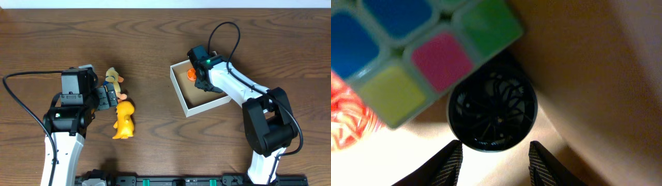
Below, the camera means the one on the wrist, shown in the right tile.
Looking at this photo, what's the depth of the surface at 540,167?
=> 7.7 centimetres
Looking at this photo, what's the depth of the surface at 520,156?
=> 13.1 centimetres
What's the camera depth reading for the surface at 577,161?
=> 14.1 centimetres
Estimate the camera's range to the surface at 386,174.
=> 11.6 centimetres
Which one's nearer, the surface at 583,165 or the surface at 457,142?
=> the surface at 457,142
